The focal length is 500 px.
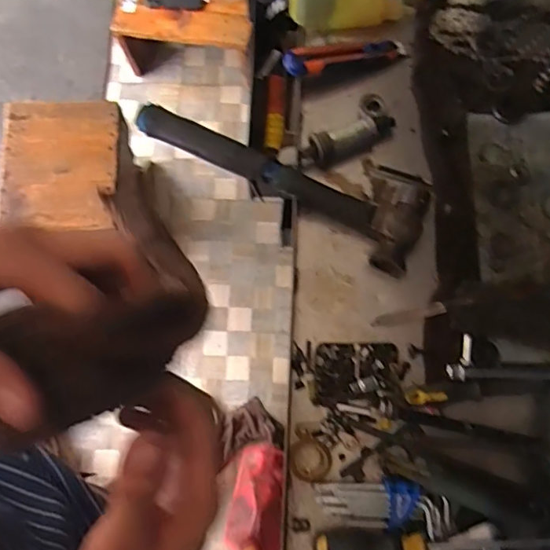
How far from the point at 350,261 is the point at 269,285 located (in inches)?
36.91

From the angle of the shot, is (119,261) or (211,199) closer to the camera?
(119,261)

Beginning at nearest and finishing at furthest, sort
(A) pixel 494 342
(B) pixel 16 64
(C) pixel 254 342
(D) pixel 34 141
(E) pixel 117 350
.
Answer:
(E) pixel 117 350
(A) pixel 494 342
(D) pixel 34 141
(C) pixel 254 342
(B) pixel 16 64

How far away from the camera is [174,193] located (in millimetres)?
1566

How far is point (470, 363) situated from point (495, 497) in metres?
0.129

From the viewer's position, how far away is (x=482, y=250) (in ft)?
1.860

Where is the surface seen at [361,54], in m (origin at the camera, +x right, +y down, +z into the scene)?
(0.105, -0.268, 0.614)

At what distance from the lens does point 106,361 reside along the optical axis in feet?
0.771

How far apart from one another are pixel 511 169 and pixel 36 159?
3.420 ft

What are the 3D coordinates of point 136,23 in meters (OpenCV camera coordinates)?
(-0.405, -0.735, 1.469)

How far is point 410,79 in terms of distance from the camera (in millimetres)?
624

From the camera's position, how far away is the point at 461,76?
2.029 ft

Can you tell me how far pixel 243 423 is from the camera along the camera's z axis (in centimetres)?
136.5

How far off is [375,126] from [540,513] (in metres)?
0.439

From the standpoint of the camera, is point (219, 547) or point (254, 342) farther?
point (254, 342)

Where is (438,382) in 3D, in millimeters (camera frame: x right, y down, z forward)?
(169, 111, 526)

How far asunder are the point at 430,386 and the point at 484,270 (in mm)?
145

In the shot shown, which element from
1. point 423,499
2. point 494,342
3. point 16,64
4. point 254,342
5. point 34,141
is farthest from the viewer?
point 16,64

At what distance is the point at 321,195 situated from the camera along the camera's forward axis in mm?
570

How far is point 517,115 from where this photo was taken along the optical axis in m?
0.611

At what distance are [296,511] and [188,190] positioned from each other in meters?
1.262

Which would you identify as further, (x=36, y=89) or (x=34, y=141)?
(x=36, y=89)

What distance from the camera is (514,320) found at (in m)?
0.537
